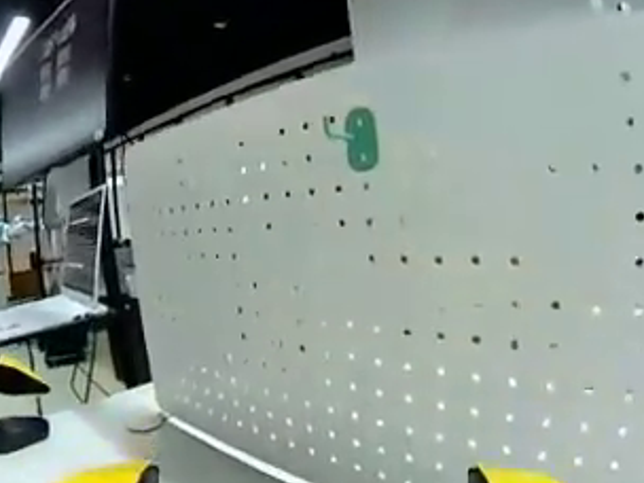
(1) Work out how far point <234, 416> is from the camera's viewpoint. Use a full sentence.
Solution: Seen from the camera, point <234, 416> lies at a depth of 450 millimeters.
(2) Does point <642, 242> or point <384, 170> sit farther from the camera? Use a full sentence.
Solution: Comparing point <384, 170> and point <642, 242>, the more distant object is point <384, 170>.
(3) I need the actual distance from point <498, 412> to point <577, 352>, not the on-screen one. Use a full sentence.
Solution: The direct distance between point <498, 412> and point <577, 352> works out to 68 millimeters.
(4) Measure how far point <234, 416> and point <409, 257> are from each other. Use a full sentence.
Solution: Point <234, 416> and point <409, 257> are 280 millimeters apart.
